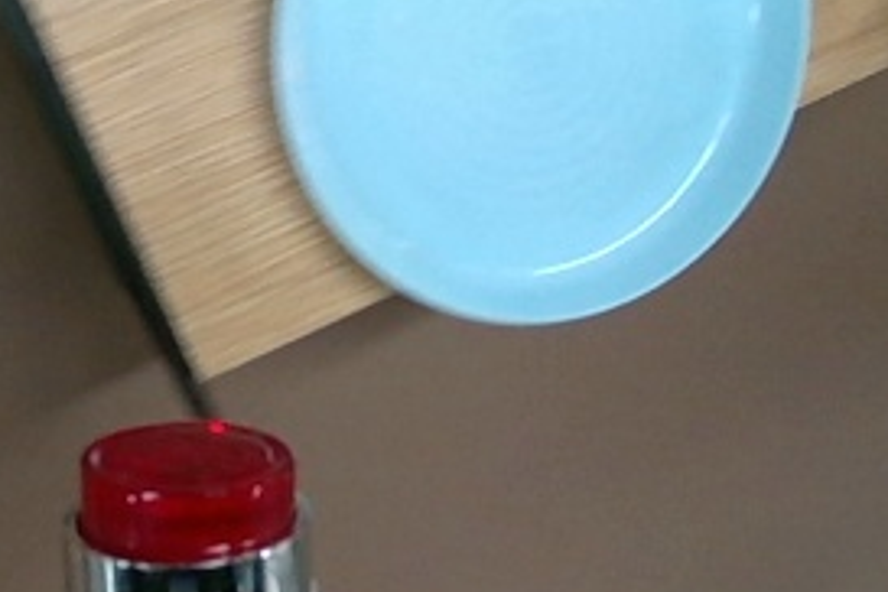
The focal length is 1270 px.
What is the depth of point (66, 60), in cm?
38.9
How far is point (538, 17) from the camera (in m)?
0.42
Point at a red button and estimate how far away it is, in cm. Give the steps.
Pixel: (167, 489)
Edges: (82, 492), (294, 492)
Apparent size = 294 - 82 = 212 px
Real size: about 2.2 cm
Distance = focal length * real size / apparent size = 1270 * 2.2 / 212 = 13.2 cm
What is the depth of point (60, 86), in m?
0.39
